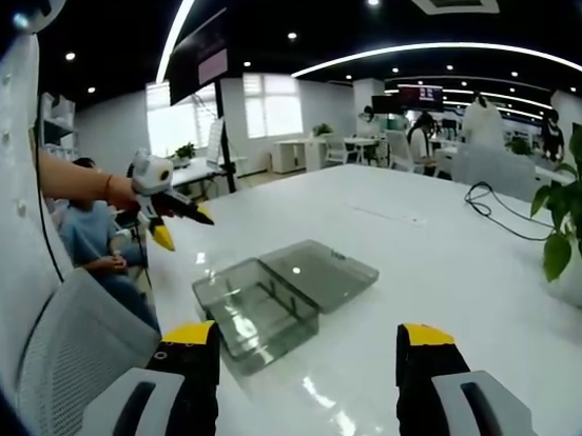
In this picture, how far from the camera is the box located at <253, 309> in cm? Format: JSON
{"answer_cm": 30.6}

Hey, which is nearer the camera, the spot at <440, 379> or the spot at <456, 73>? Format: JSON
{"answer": "spot at <440, 379>"}

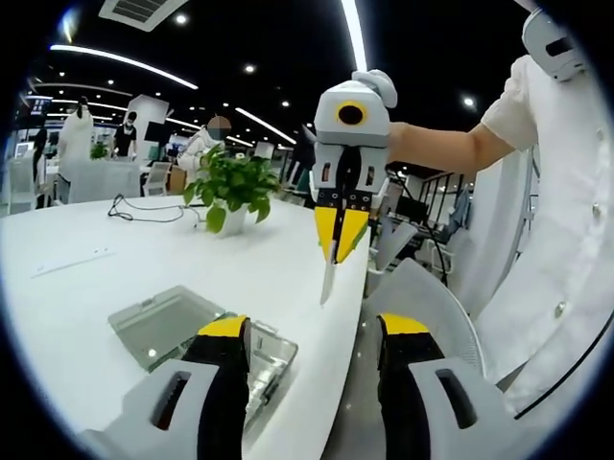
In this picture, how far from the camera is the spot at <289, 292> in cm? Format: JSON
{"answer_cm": 44.0}

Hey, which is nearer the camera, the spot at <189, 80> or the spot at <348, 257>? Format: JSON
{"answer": "spot at <348, 257>"}

